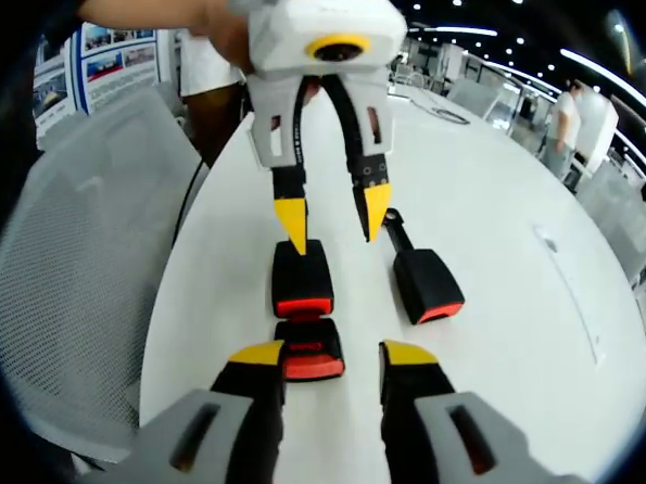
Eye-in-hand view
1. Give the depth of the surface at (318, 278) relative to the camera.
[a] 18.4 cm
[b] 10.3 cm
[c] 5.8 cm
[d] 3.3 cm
[a]
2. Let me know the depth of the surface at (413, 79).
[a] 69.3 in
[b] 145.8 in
[b]
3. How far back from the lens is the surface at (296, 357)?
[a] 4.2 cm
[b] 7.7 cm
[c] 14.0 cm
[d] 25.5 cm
[c]
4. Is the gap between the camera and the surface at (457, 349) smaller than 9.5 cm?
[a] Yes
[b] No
[b]
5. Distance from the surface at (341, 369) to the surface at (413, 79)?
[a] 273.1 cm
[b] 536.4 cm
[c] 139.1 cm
[b]
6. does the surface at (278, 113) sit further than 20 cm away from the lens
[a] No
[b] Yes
[a]
